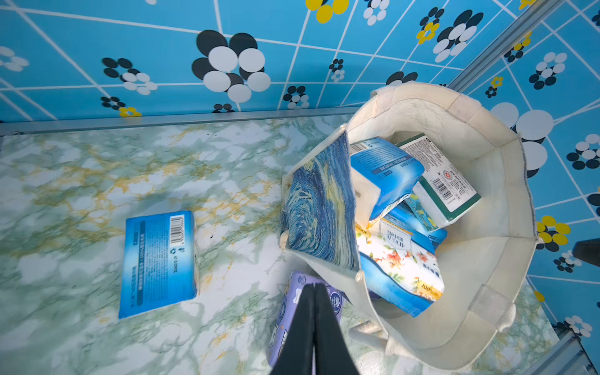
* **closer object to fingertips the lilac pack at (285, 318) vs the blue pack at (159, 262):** The lilac pack.
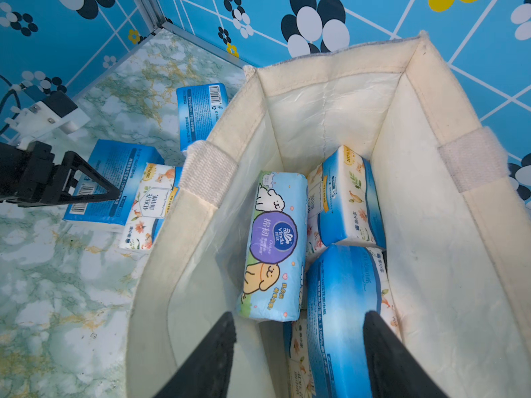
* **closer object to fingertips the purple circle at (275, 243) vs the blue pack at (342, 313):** The purple circle.
